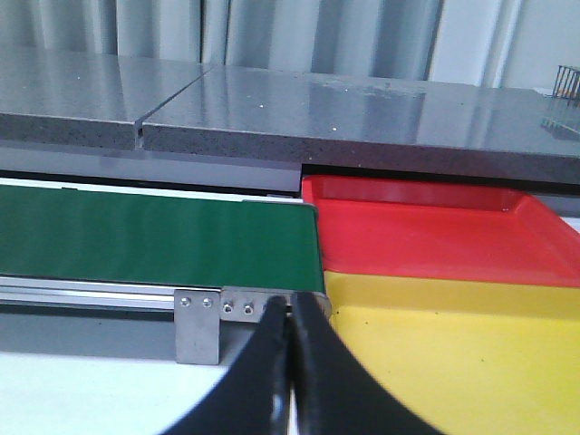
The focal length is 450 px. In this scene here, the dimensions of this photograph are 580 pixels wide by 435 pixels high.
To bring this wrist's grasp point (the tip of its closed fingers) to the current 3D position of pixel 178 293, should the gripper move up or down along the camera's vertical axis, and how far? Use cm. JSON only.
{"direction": "down", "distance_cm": 3.0}

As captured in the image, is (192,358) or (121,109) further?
(121,109)

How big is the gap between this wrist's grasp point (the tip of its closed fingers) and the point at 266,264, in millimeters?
240

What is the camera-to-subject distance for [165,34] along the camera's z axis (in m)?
1.26

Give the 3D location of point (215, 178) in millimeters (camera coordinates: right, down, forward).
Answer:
(-105, -41, 649)

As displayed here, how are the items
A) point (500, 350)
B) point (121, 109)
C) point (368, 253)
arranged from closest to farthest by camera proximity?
point (500, 350), point (368, 253), point (121, 109)

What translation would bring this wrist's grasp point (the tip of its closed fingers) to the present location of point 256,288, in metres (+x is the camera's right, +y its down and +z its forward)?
(-0.026, 0.027, 0.208)

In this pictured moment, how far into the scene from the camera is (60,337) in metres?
0.36

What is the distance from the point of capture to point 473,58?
3.951 ft

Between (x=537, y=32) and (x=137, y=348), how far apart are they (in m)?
1.24

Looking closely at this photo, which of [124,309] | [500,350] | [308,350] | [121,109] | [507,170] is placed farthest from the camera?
[121,109]

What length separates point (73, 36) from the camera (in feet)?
4.26

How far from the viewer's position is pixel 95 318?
1.273 ft

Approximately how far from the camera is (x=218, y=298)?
32.2cm

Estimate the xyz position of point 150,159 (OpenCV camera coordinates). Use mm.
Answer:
(-193, -67, 633)

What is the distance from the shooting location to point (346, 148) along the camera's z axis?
0.60 m

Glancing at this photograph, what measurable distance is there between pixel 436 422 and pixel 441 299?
134 mm

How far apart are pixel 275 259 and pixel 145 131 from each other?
337 mm

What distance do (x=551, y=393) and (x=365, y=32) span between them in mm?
1121

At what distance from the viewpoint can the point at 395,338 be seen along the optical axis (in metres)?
0.39

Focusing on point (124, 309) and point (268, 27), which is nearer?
point (124, 309)

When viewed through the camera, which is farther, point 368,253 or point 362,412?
point 368,253

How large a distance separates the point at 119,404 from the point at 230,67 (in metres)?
1.01

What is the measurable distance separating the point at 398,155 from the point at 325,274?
0.26 m

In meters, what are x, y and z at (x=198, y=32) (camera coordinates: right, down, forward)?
(-0.251, -0.493, 1.267)

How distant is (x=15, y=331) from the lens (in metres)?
0.37

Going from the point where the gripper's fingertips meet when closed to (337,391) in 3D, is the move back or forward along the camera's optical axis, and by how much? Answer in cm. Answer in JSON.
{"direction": "back", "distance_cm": 4.4}
